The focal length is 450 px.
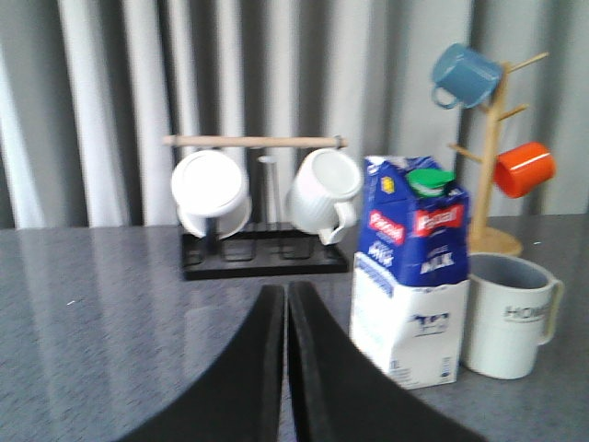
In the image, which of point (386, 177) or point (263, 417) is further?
point (386, 177)

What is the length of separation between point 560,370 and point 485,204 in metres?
0.331

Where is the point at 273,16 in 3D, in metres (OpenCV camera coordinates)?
(-0.032, -0.280, 0.687)

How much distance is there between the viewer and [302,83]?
73.3 cm

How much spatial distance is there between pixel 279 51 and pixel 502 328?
50.2cm

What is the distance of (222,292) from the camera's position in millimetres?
549

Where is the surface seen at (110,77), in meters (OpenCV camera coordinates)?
(-0.272, -0.181, 0.671)

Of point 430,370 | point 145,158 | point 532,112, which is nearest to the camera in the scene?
point 430,370

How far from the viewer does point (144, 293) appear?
1.765 feet

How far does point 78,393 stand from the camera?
380mm

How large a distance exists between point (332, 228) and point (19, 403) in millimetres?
375

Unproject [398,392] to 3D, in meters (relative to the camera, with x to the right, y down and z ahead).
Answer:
(0.016, 0.029, 0.068)

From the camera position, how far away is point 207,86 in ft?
2.331

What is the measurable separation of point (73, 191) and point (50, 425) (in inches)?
17.64

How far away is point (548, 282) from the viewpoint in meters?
0.408

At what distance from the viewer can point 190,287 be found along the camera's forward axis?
0.555m

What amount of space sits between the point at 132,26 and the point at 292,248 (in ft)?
1.290

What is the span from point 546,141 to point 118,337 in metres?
0.814

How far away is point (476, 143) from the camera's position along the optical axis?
0.835 meters

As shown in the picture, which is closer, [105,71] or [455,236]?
[455,236]

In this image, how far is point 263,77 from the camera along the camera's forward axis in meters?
0.727

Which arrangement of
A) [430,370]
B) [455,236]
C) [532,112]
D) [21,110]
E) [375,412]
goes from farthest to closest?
[532,112], [21,110], [430,370], [455,236], [375,412]

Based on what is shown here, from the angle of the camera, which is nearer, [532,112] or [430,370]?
[430,370]
